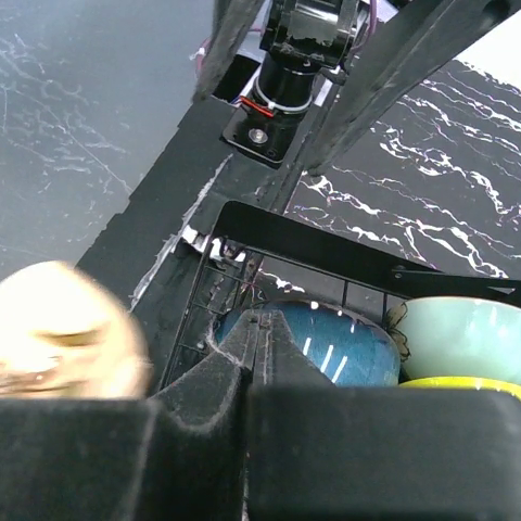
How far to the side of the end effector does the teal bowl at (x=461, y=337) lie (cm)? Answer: 12.6 centimetres to the right
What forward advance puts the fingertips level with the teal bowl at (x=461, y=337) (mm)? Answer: 80 millimetres
